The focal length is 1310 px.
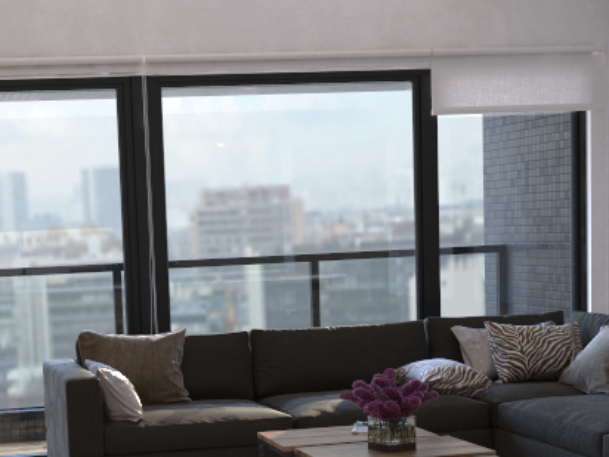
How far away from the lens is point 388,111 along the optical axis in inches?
299

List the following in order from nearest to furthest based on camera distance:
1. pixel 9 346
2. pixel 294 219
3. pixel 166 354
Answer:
pixel 166 354, pixel 9 346, pixel 294 219

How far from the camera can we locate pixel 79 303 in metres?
7.05

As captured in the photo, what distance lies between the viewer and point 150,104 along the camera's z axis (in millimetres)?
7124

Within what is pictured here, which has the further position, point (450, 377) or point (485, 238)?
point (485, 238)

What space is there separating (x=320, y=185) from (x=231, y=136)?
57cm

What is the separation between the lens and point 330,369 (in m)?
6.81

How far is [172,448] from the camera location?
5.88 metres

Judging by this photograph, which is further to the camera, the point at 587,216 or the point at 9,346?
the point at 587,216

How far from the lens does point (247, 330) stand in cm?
733

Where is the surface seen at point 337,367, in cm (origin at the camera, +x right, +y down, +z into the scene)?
(17, 72, 682)

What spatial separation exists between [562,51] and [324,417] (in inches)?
111

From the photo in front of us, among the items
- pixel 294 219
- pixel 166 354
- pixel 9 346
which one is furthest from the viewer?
pixel 294 219

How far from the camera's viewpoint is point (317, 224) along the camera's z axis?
7.46 m

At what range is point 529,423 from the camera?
599 cm

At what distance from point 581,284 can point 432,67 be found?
1.55m

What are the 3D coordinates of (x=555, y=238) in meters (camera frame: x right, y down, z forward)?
(1.43, 0.07, 7.89)

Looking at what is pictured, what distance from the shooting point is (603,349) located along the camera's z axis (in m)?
6.46

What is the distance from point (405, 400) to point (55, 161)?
2884 millimetres

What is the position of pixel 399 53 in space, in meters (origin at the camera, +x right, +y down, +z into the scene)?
(0.51, -0.94, 7.47)

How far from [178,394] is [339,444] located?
1.43m

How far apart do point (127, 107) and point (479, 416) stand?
2485 mm

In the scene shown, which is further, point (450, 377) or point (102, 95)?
point (102, 95)
